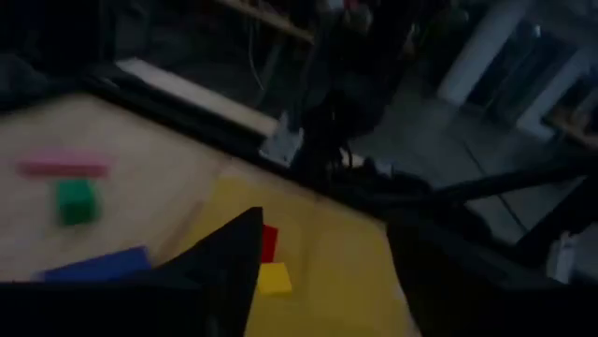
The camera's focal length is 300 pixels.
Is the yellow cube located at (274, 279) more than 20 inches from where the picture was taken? No.
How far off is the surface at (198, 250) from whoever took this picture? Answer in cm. 7.3 centimeters.
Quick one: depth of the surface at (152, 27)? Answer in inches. 116.0 inches.
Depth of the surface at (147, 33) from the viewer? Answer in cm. 281.8 centimeters.
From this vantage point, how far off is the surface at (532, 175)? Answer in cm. 39.0 centimeters.
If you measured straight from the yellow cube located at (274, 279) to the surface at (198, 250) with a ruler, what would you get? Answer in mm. 197 millimeters.
